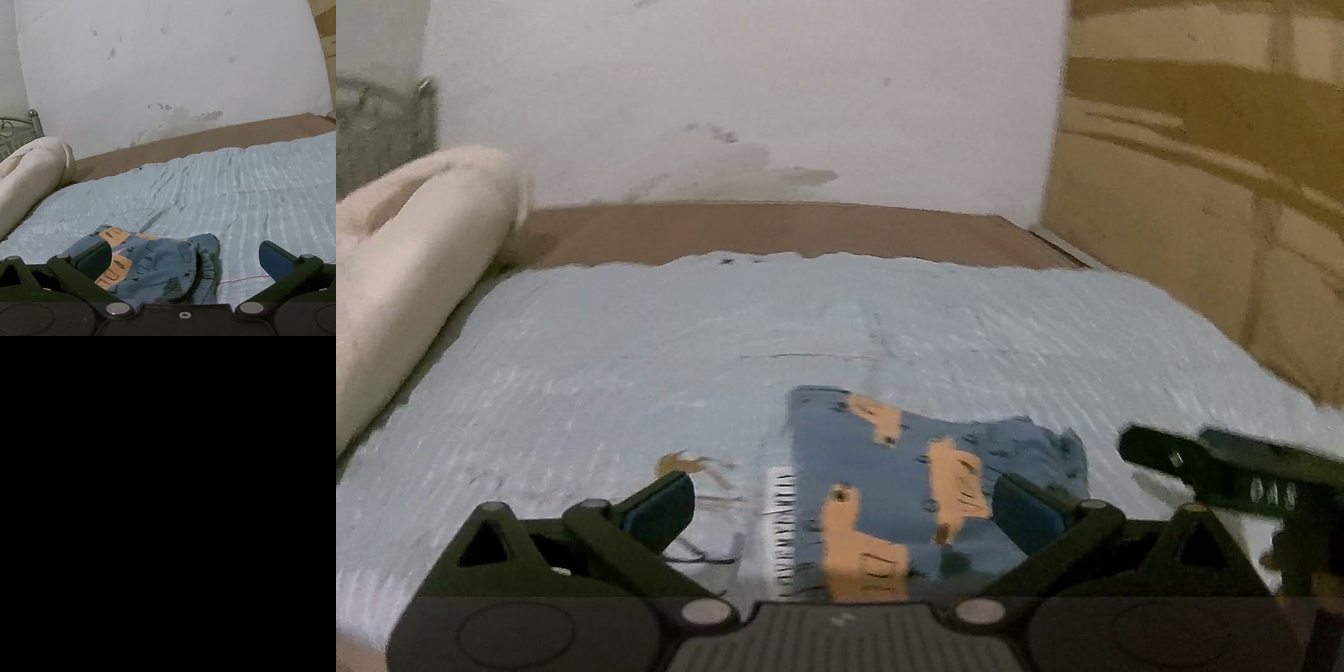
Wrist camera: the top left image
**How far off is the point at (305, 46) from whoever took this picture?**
About 1087 millimeters from the camera.

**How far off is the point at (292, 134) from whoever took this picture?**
About 863 millimeters from the camera.

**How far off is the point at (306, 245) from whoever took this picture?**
About 219 millimeters from the camera.

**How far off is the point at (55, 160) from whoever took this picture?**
About 957 millimeters from the camera.

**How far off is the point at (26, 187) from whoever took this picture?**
About 713 millimeters from the camera.

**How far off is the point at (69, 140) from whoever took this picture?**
About 1823 millimeters from the camera.

